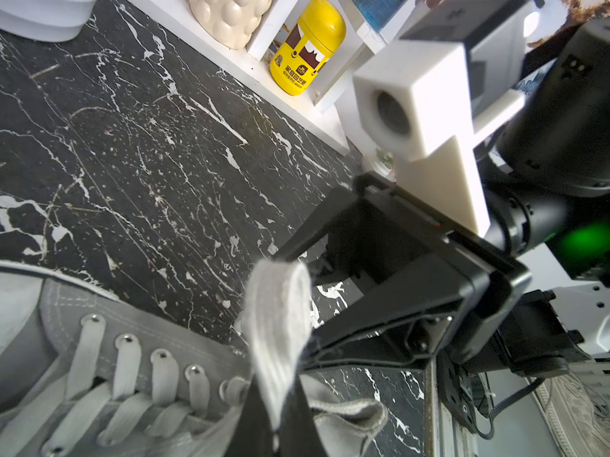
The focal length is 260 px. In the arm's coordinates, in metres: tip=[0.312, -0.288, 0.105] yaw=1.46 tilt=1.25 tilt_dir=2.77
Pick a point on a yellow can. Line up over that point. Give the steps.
Yellow can: at (314, 39)
Where the gripper would land: (206, 391)
Offset right in the image ≈ 0.057 m
Offset up in the image ≈ 0.410 m
Image right, in the arm's axes = (cos(yaw), sin(yaw)) = (cos(1.46), sin(1.46)) = (0.111, 0.994)
Image up, in the arm's axes = (-sin(yaw), cos(yaw)) = (-0.994, 0.111)
Move = offset right · image right + offset up · image up = 0.057 · (0.111, 0.994) + 0.410 · (-0.994, 0.111) = (-0.401, 0.102) m
New position = tip + move = (0.312, -0.288) + (-0.401, 0.102) = (-0.089, -0.186) m
Distance to move = √((-0.401)² + 0.102²) = 0.414 m
Already lined up (within 0.02 m)? 0.414 ≥ 0.02, so no
